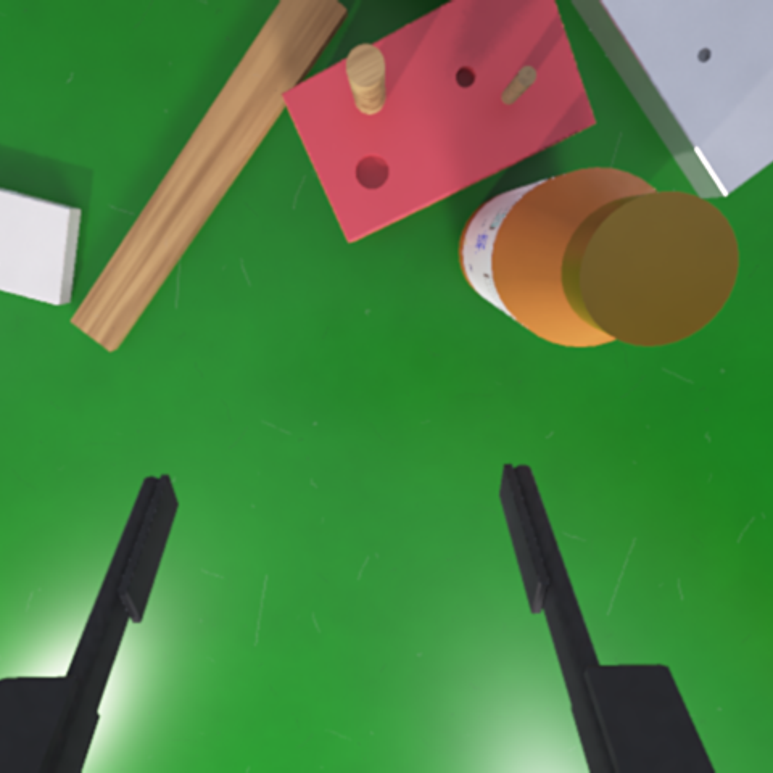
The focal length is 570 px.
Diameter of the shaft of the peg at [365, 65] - 10 mm
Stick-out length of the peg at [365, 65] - 38 mm
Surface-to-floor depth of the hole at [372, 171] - 4 mm
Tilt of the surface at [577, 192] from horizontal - 69 deg
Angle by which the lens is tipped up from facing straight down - 15 deg
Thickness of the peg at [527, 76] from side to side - 5 mm
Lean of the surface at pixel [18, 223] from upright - 90 deg
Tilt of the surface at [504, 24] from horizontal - 0 deg
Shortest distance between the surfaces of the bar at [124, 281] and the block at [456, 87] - 8 mm
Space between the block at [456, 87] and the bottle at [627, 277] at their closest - 9 mm
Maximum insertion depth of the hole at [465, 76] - 7 mm
